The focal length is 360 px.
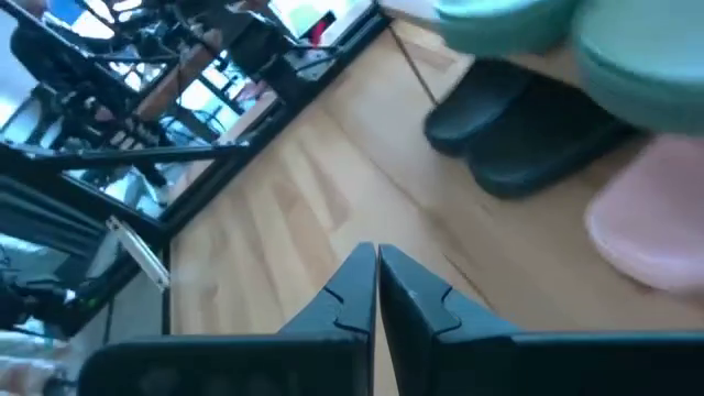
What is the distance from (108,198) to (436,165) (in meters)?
0.57

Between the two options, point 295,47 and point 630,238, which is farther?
point 295,47

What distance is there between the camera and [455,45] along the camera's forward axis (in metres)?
0.19

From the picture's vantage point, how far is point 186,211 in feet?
2.20

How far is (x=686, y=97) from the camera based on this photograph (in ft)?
0.36

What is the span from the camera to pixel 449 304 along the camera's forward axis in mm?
68

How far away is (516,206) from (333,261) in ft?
0.66

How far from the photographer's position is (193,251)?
608 mm

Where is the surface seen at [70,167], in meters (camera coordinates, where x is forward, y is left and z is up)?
(0.590, 0.467, 0.052)

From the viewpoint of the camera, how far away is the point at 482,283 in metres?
0.29

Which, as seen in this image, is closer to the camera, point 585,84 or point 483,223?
point 585,84

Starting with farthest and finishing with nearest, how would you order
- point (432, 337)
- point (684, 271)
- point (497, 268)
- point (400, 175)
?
point (400, 175) → point (497, 268) → point (684, 271) → point (432, 337)

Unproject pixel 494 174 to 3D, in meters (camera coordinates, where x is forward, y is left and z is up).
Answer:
(0.310, -0.124, 0.021)

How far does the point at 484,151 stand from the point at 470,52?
0.514 feet

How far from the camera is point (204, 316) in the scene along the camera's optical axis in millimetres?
495

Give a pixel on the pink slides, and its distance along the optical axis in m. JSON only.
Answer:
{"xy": [649, 221], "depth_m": 0.231}

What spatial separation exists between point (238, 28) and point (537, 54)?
485mm

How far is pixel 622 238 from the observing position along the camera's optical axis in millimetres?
233
